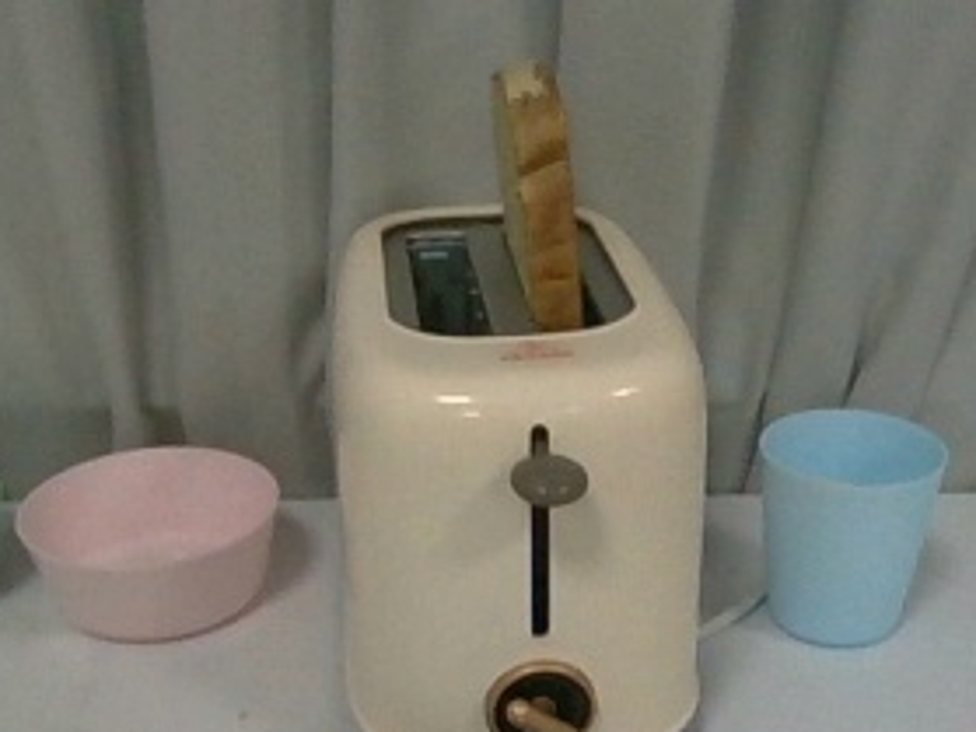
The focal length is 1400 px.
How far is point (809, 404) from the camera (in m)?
0.67
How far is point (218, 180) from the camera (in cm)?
60.5
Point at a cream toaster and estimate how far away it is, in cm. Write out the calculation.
Pixel: (522, 464)
Endpoints: (341, 490), (701, 490)
Span in pixels = 701 - 341 = 360 px
Actual span ≈ 12.4 cm
Depth = focal length · actual span / span in pixels = 1400 · 12.4 / 360 = 48.2 cm
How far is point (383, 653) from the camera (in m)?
0.50
